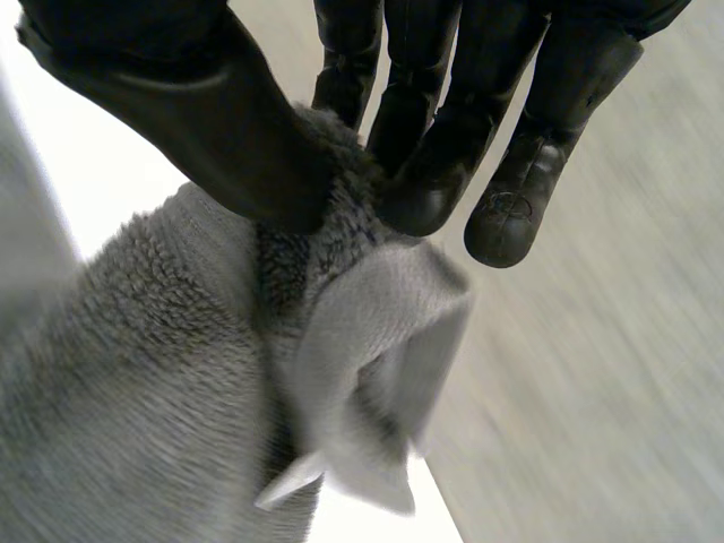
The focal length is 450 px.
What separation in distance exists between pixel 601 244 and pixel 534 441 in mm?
259

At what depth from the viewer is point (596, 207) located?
52.6cm

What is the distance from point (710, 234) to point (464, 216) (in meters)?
0.270

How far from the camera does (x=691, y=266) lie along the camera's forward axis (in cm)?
49.3

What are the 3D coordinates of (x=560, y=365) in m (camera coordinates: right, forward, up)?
(0.250, 0.547, -0.121)

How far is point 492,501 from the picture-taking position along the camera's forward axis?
1.915ft

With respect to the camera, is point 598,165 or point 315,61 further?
point 315,61

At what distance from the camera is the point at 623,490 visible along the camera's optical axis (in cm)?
52.6

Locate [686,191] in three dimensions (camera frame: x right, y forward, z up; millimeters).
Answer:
(366, 492, 85)

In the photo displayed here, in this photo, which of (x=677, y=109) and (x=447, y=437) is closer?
(x=677, y=109)

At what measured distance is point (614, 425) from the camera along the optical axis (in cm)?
52.7

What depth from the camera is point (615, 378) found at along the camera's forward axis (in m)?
0.525

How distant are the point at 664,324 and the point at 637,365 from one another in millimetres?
57

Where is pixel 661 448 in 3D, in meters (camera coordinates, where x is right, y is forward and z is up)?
(0.351, 0.510, -0.209)

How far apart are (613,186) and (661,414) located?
270mm

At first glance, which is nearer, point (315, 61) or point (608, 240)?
point (608, 240)

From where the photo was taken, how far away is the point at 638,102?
506 millimetres

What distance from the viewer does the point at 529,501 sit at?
566 millimetres

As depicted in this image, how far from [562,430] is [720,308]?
223 mm

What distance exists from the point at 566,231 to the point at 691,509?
0.345m

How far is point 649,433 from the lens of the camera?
51.4 centimetres
